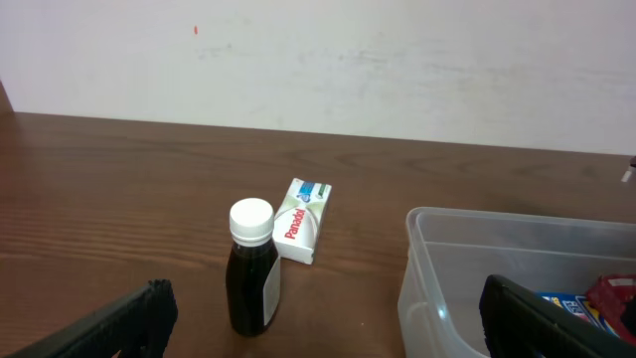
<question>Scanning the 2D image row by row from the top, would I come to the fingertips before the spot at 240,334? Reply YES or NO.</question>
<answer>YES.</answer>
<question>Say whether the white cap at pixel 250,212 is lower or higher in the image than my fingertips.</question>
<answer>Higher.</answer>
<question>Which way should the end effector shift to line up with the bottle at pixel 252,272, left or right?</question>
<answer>Left.</answer>
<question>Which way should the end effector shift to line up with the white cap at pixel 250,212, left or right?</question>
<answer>Left.</answer>
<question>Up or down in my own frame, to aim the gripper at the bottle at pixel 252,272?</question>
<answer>Down.</answer>
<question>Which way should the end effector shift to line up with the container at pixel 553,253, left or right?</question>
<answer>Right.</answer>
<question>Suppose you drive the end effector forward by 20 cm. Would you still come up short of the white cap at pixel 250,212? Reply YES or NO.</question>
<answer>NO.</answer>
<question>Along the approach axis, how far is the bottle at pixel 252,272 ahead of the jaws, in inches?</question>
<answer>4.0 in.</answer>
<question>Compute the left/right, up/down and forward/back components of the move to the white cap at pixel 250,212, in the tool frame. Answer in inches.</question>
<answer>Left by 1.8 in, down by 1.7 in, forward by 4.6 in.</answer>
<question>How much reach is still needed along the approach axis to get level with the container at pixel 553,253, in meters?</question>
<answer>0.139 m.</answer>
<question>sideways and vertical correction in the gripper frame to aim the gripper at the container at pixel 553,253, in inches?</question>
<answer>Right by 7.5 in, down by 3.8 in.</answer>
